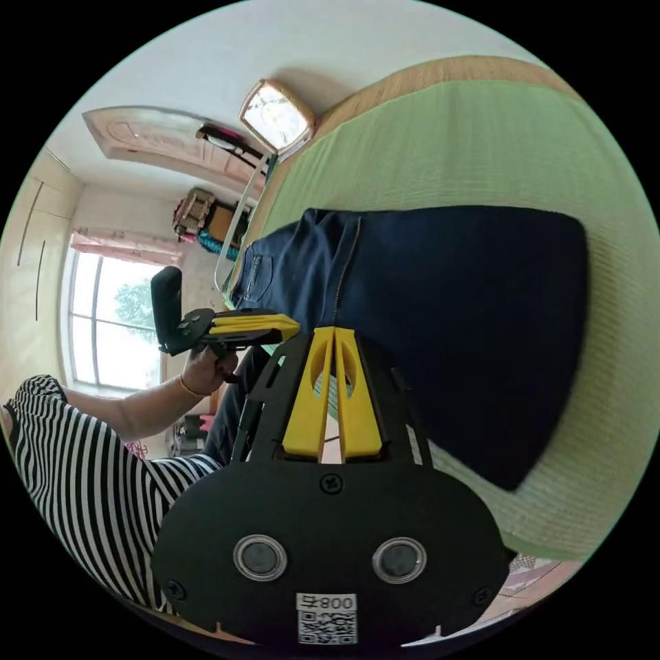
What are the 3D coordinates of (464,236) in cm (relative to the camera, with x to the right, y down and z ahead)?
(13.3, -10.2, 14.8)

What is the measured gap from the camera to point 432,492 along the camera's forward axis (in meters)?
0.040

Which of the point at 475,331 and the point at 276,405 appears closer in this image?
the point at 276,405

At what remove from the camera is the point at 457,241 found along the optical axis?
0.154 m

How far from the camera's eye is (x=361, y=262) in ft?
0.802

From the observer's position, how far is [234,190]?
155.2cm

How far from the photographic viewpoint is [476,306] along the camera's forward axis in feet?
0.462

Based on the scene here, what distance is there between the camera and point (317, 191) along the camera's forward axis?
0.407 metres

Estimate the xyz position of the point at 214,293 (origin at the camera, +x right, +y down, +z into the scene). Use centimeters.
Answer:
(-187.0, -73.9, 275.2)

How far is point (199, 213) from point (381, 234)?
2.383 meters

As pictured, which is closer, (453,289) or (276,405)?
(276,405)

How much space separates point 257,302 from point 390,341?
401 mm

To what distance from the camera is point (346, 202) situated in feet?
1.032

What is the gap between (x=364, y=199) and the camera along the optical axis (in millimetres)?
279

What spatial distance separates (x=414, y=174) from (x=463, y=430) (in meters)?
0.328

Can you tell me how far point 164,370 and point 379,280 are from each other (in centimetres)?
381.8

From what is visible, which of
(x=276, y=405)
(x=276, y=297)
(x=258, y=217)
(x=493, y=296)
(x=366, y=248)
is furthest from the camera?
(x=258, y=217)

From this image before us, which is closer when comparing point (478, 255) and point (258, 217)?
point (478, 255)

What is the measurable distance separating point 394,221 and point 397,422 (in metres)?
0.240

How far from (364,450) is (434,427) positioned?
0.135 metres

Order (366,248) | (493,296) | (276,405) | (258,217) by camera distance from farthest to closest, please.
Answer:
(258,217), (366,248), (493,296), (276,405)

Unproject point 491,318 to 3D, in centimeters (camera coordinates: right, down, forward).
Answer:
(13.8, -1.7, 13.0)

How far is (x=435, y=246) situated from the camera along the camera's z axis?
17.2 centimetres
